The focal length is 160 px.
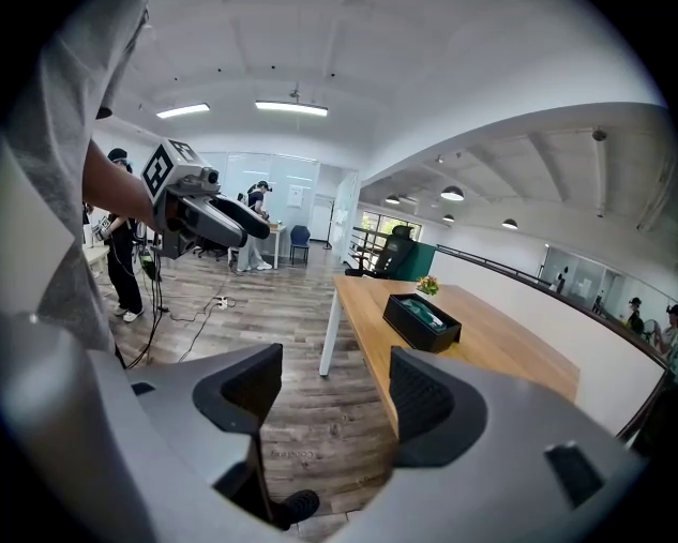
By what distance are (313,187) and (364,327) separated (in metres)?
3.861

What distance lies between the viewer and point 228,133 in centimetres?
260.2

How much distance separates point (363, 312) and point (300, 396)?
2.629ft

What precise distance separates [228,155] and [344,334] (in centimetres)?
449.8

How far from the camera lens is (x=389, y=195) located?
5.622 meters

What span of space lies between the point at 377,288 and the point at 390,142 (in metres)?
3.107

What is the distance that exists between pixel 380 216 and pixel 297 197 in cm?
341.7

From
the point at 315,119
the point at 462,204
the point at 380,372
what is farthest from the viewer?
the point at 462,204

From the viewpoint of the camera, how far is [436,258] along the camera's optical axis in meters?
1.399

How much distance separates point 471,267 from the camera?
3.357 feet

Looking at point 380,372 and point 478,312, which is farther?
point 478,312

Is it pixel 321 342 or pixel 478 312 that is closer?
pixel 478 312

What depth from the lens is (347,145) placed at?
10.709ft

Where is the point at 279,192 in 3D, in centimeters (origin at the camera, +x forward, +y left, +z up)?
(343.1, 141.8, 186.6)

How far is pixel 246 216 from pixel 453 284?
1.479 meters

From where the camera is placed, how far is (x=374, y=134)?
10.481 feet

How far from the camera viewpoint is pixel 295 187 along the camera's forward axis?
3486 mm

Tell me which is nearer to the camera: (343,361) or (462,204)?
(343,361)

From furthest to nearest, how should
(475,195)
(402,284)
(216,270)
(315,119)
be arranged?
(475,195)
(315,119)
(216,270)
(402,284)

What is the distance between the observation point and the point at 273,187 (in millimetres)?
3374

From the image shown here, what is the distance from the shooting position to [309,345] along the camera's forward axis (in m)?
1.349

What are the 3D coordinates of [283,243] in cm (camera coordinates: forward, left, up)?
(365.4, 131.6, 65.5)

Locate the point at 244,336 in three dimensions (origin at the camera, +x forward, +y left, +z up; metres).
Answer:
(1.268, 0.838, -0.587)
